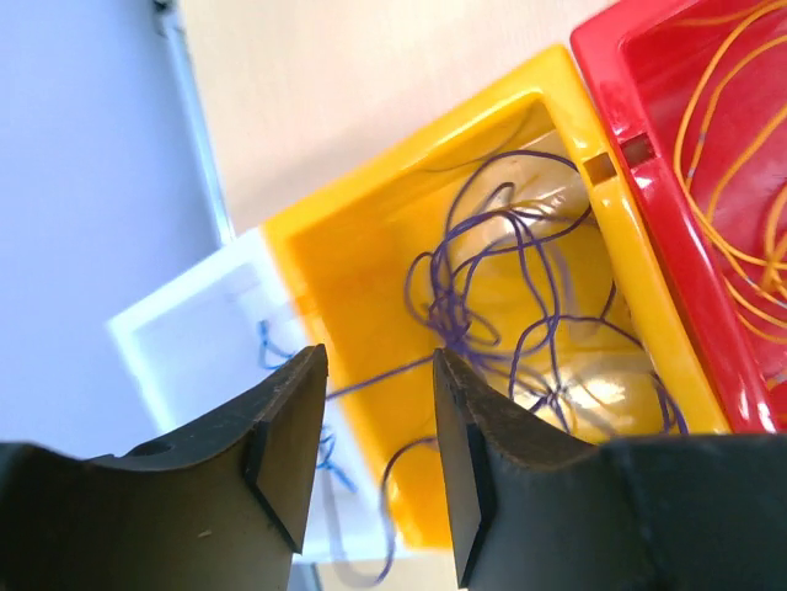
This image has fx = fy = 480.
- In the wrist camera image, does the yellow bin at (346, 245) need to be moved right or left to be at the red plastic bin at (643, 54)?
- right
- In the image, is the yellow bin at (346, 245) down or up with respect to the red plastic bin at (643, 54)?
- down
- Judging by depth from the camera, is the red plastic bin at (643, 54) closer or farther than the yellow bin at (346, 245)?
- closer
